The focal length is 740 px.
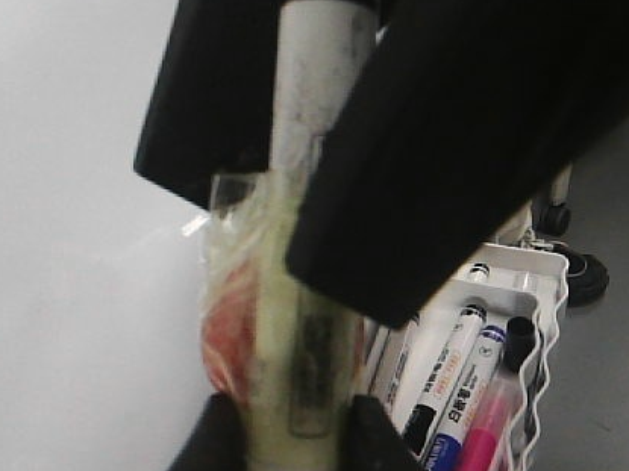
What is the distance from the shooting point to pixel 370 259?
0.083m

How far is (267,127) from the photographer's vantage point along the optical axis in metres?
0.123

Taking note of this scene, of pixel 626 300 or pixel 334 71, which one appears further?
pixel 626 300

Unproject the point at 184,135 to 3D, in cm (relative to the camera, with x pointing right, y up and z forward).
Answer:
(-2.1, 1.6, 12.0)

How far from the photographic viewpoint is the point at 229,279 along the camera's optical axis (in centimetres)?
10.8

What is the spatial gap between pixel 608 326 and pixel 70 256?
4.002ft

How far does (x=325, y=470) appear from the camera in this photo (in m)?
0.103

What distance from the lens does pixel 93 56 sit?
248 mm

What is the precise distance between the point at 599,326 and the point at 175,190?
127.4cm

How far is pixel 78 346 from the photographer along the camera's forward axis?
19.9 cm

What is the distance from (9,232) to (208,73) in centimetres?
11.6

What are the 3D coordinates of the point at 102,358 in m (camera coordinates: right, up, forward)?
(-0.057, -0.033, 0.200)

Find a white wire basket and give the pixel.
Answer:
(534, 361)

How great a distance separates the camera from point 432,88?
71mm

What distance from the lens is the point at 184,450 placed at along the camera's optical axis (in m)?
0.094

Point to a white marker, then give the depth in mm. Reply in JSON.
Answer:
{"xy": [291, 361], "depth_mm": 102}

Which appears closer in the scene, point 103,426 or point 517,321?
point 103,426

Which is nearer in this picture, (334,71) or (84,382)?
(334,71)
